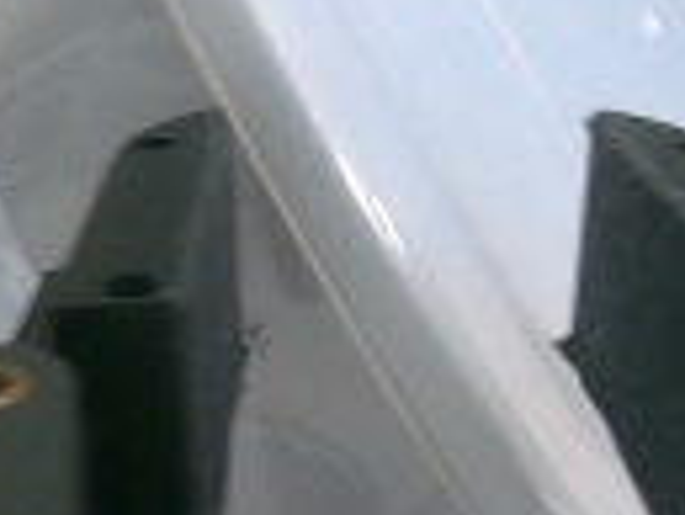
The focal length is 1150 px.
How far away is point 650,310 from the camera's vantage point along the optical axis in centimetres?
9.4

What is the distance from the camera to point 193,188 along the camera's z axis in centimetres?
9.5

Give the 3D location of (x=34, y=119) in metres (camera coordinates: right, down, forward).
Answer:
(-0.042, -0.019, 0.156)

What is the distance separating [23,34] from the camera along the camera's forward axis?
150 mm

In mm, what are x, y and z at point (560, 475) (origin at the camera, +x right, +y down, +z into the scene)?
(21, 21, 113)

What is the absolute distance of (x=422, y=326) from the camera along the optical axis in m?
0.114

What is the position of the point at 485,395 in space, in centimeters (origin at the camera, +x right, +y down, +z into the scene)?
(1.4, 1.3, 11.3)

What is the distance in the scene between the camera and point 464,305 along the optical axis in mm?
117

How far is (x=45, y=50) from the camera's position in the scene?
148 mm

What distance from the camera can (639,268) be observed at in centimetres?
9.8

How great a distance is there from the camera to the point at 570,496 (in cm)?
11.3

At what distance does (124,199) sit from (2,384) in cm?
2.4

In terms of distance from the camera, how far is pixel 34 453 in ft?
0.220
